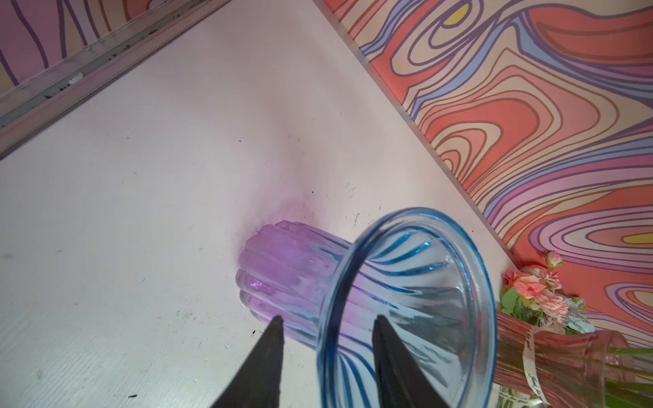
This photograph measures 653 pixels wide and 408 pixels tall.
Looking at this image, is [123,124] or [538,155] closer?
[123,124]

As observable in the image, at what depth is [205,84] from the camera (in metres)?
0.27

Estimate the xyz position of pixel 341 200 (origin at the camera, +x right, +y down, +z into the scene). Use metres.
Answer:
(0.018, 0.000, 0.340)

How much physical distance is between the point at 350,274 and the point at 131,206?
9.87 inches

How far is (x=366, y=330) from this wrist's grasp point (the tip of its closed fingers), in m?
0.07

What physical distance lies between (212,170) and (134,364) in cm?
19.0

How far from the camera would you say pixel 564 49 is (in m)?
0.28

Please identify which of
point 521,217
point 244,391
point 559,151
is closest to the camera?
point 244,391

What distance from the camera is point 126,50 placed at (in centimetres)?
25.4

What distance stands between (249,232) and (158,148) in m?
0.13

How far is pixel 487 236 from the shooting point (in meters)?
0.51

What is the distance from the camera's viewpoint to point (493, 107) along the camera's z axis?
1.213 feet

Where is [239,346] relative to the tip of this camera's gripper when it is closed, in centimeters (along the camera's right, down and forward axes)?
(-10.0, 10.2, 16.2)

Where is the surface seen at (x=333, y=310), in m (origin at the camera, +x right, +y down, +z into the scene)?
(0.001, 0.034, 0.075)

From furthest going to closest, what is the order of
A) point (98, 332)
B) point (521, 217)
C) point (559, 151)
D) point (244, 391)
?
point (521, 217), point (559, 151), point (98, 332), point (244, 391)

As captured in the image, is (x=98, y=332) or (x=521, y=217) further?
(x=521, y=217)

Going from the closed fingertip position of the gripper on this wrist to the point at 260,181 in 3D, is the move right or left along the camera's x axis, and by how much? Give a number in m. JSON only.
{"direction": "left", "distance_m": 0.085}

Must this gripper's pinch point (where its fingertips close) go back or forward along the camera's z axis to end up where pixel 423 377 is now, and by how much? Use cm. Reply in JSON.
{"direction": "back", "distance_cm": 2.9}

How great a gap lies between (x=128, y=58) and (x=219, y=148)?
12.5 centimetres

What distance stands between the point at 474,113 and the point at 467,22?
0.13 m

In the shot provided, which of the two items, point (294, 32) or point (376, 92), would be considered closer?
point (294, 32)

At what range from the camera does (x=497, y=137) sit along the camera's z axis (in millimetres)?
401

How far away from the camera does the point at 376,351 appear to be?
0.07 meters

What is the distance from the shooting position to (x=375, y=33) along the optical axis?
0.38m

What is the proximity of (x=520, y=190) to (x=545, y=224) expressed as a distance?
10.3 cm

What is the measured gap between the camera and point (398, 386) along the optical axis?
0.06m

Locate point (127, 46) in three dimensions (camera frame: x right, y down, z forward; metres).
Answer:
(-0.228, -0.162, 0.257)
